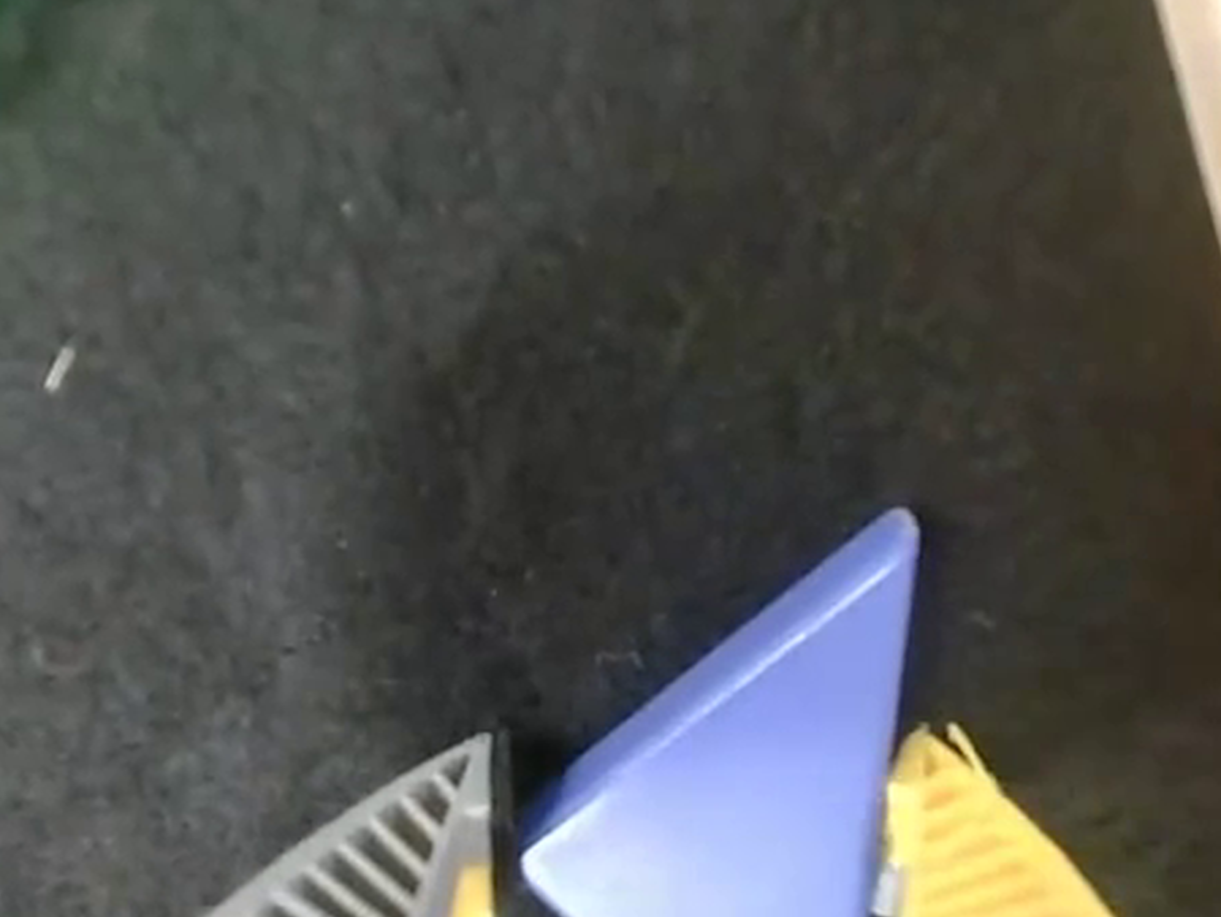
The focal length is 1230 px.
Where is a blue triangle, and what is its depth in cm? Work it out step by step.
Position in the image: (704, 845)
Opposite edges: (556, 789), (878, 832)
Size in pixels = √((878 − 556)² + (832 − 789)²) = 325 px
Real size ≈ 3.0 cm
Distance from the camera = focal length × real size ÷ size in pixels = 1230 × 3.0 ÷ 325 = 11.4 cm
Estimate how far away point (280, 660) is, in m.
0.116
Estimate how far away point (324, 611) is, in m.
0.114
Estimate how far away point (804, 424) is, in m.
0.107
